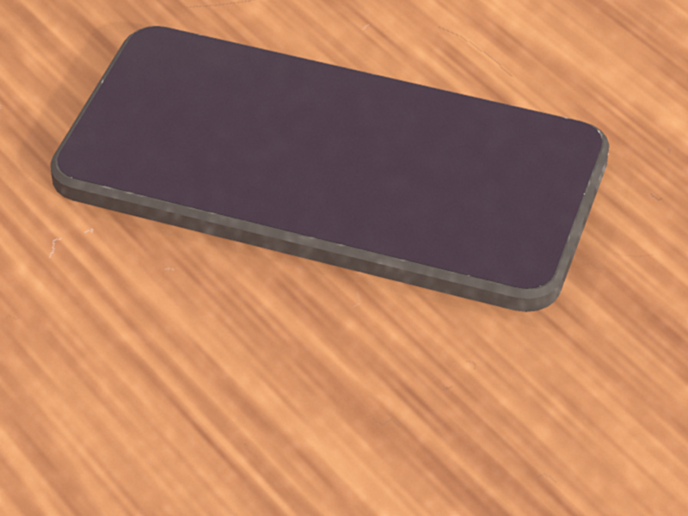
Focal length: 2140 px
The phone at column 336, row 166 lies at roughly 57 centimeters from the camera.
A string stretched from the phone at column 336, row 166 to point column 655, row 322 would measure 9 centimeters.
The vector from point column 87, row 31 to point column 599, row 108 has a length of 15 centimeters.
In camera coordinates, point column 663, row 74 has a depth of 61 centimeters.
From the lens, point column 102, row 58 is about 61 centimeters away.
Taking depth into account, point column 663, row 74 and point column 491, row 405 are 13 centimeters apart.
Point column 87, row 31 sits 62 centimeters from the camera.
